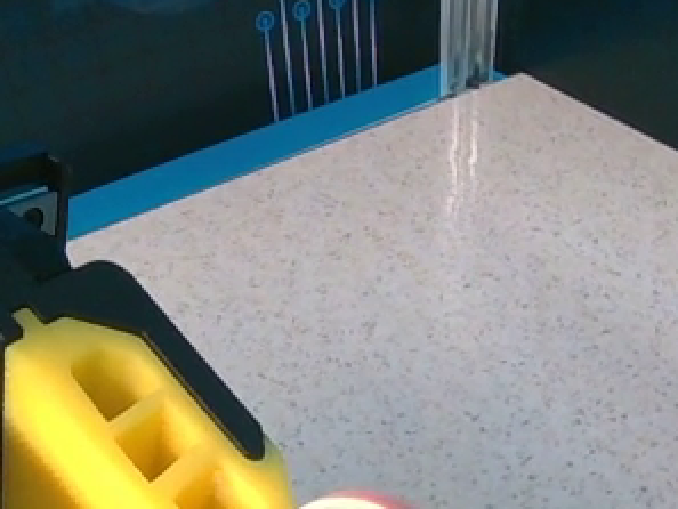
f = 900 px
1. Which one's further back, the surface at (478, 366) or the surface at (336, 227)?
The surface at (336, 227).
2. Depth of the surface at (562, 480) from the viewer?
0.480 m.
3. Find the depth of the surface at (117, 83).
0.729 m.
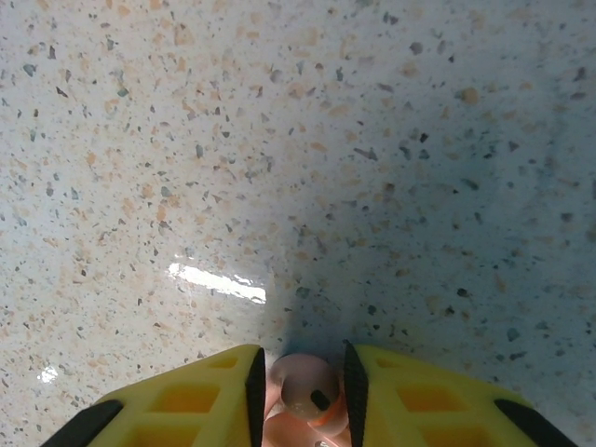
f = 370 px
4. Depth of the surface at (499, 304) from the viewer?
0.080 m.
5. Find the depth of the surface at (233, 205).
0.093 m.
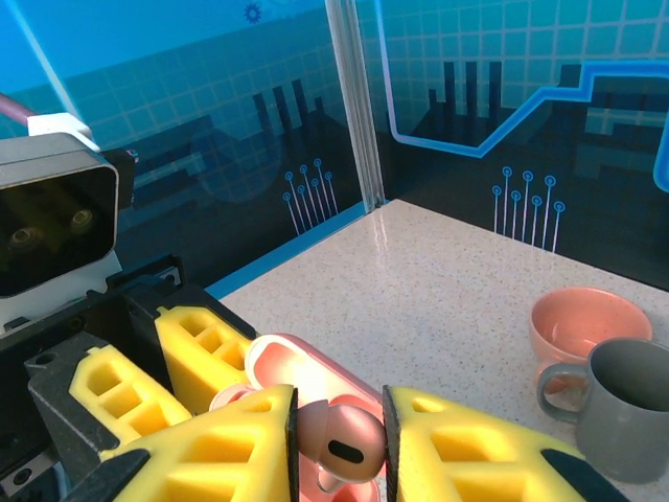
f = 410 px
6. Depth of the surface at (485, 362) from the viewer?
0.523 m.
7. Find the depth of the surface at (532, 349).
0.476 m.
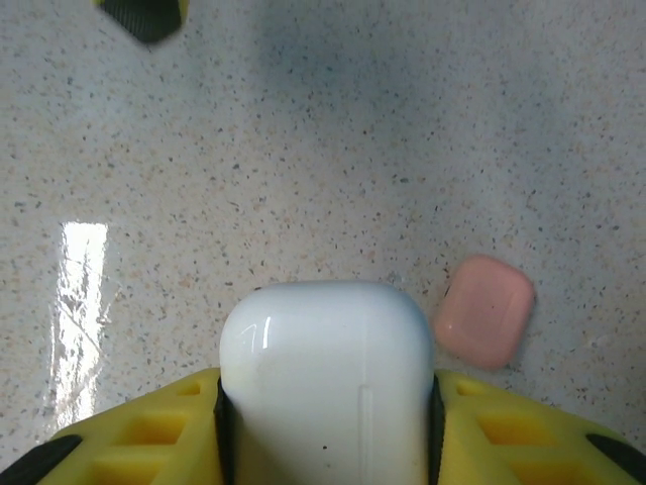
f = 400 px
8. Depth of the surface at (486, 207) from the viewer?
0.250 m.
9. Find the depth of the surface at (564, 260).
0.244 m.
